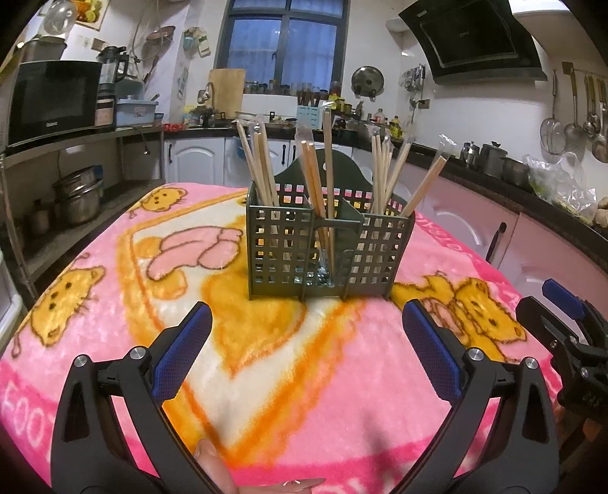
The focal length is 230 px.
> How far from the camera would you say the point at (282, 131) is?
~134.2 centimeters
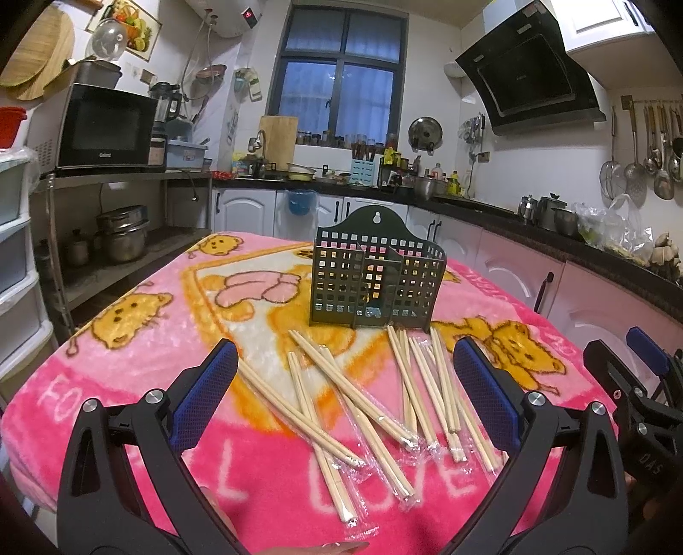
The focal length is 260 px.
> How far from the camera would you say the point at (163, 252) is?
~101.3 centimeters
